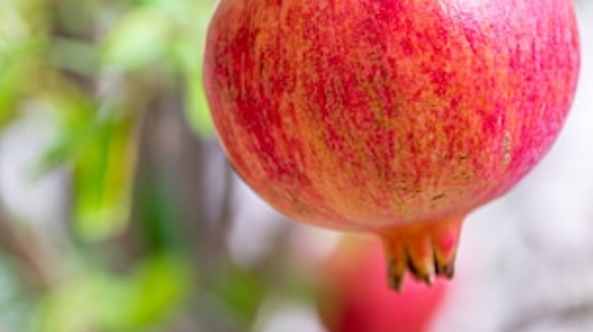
**Please tell me how long the pomegranate calyx at x=422, y=251 is. Answer in metres.**
0.021 m

**I want to know how far the ripe red pomegranate at x=395, y=76 is from the camera. Answer in metres.**
0.517 m

**Please compute the straight-line distance between the ripe red pomegranate at x=395, y=76 and the pomegranate calyx at x=422, y=251. Answer in metres.**
0.073 m

